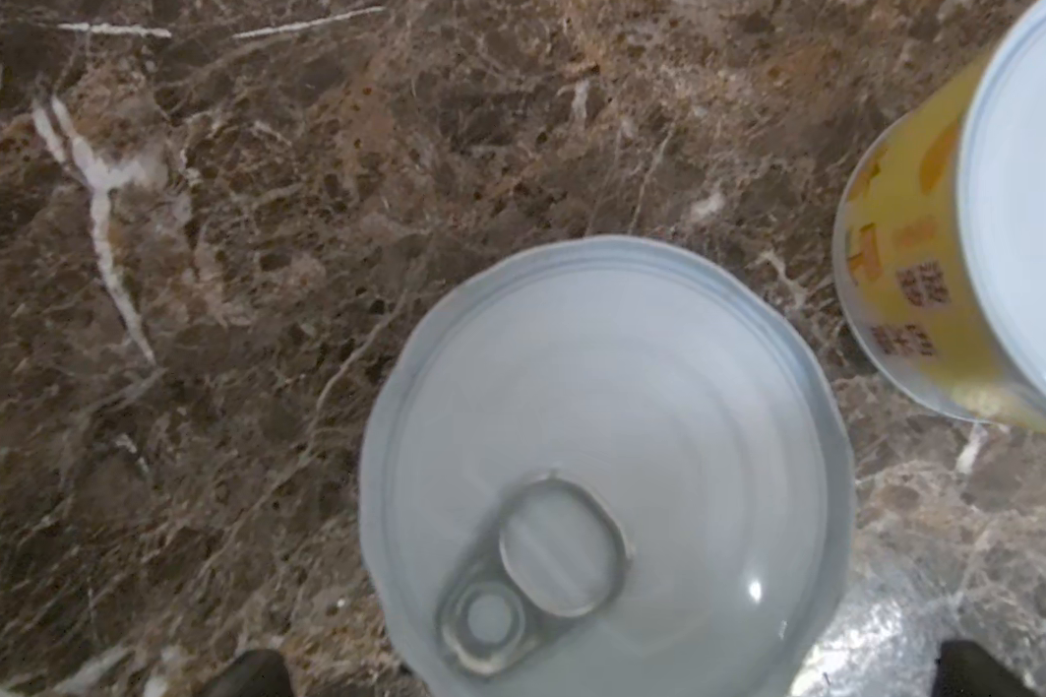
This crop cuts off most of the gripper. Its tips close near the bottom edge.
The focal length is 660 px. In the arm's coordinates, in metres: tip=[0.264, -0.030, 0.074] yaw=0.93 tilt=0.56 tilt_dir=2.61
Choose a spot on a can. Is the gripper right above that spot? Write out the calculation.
Can: pixel (607, 460)
Spot straight below the gripper: (605, 665)
Gap right in the image ≈ 0.001 m
Gap up in the image ≈ 0.029 m
Image right, in the arm's axes = (cos(yaw), sin(yaw)) = (cos(0.93), sin(0.93)) = (0.598, 0.802)
Image up, in the arm's axes = (-sin(yaw), cos(yaw)) = (-0.802, 0.598)
Move = gap right · image right + gap up · image up = 0.001 · (0.598, 0.802) + 0.029 · (-0.802, 0.598) = (-0.023, 0.018) m
Target = tip + move = (0.264, -0.030) + (-0.023, 0.018) = (0.241, -0.012) m
Length of the move = √((-0.023)² + 0.018²) = 0.029 m
Lined up (within 0.02 m)? 0.029 ≥ 0.02, so no
